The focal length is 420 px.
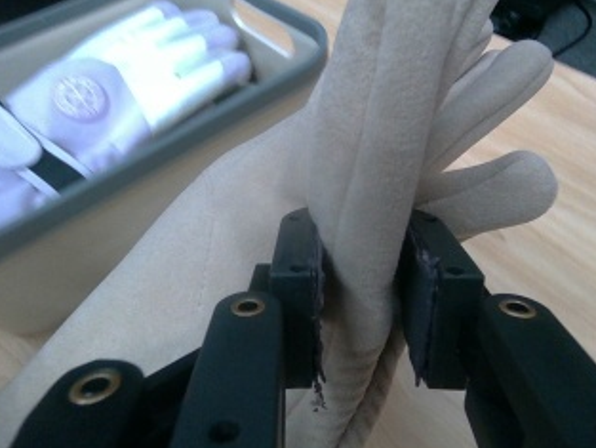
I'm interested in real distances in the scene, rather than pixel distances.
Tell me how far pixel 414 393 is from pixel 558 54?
1497 millimetres

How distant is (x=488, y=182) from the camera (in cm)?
9.9

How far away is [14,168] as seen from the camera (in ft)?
0.761

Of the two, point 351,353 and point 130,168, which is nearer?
point 351,353

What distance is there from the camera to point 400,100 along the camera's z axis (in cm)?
7.3

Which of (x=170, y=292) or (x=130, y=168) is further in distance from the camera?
(x=130, y=168)

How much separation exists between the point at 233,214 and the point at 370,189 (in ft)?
0.157

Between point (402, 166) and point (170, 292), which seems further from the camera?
point (170, 292)

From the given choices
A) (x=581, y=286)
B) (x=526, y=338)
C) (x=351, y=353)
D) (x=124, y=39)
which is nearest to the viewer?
(x=526, y=338)

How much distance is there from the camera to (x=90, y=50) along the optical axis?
0.283 metres

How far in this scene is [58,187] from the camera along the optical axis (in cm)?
23.3

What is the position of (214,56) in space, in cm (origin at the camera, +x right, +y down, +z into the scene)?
(-6.1, -12.3, 30.6)

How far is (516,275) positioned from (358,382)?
0.603 ft

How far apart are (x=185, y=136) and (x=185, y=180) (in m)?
0.031

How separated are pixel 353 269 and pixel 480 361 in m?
0.030

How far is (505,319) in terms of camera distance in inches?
2.55

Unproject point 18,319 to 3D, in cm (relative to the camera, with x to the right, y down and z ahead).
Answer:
(-15.4, 5.3, 23.4)

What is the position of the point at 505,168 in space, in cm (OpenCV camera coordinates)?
(5.0, -1.3, 9.7)

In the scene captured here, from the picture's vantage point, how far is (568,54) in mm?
1301

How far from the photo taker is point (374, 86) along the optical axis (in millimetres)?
75

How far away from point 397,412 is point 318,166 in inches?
6.49

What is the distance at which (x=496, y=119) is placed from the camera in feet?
0.333

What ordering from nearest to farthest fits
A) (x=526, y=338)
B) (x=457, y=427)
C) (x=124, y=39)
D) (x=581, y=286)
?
(x=526, y=338), (x=457, y=427), (x=581, y=286), (x=124, y=39)
